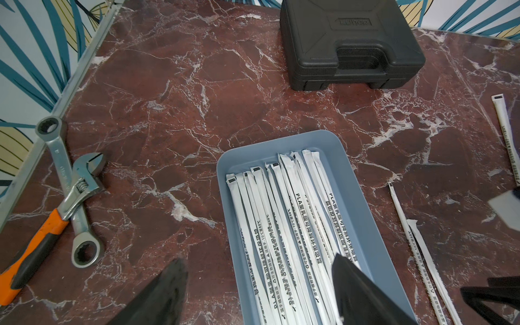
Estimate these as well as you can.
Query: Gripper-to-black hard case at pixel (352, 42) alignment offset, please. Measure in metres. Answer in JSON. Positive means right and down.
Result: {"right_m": 0.160, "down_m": -0.118}
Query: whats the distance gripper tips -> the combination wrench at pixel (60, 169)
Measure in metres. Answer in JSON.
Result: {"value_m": 0.338}
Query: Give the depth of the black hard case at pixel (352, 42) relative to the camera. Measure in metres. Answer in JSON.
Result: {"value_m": 0.315}
